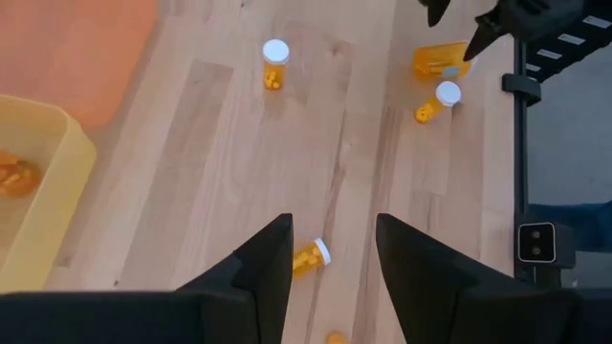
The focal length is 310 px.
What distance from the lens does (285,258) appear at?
87 millimetres

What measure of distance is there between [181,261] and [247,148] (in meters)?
0.135

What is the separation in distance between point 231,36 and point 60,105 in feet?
0.661

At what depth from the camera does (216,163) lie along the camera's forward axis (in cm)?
33.5

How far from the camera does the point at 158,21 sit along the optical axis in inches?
14.47

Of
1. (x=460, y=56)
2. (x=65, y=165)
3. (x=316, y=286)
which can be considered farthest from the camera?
(x=460, y=56)

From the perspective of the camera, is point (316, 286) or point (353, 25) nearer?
point (316, 286)

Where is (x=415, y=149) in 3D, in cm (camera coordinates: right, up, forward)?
(13.1, 3.1, 37.8)

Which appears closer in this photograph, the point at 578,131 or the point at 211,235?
the point at 211,235

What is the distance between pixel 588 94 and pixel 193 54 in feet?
6.431

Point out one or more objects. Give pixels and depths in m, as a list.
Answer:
- small orange medicine bottle [311, 257]: 0.309 m

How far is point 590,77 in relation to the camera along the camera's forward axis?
1570 mm

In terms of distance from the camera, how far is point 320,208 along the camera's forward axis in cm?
34.1

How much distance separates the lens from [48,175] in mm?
245

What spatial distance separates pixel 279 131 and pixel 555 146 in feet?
5.240

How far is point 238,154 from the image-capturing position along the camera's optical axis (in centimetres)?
34.2

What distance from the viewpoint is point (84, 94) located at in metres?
0.332

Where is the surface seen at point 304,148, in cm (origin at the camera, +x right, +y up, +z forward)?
(-0.4, 3.0, 35.6)
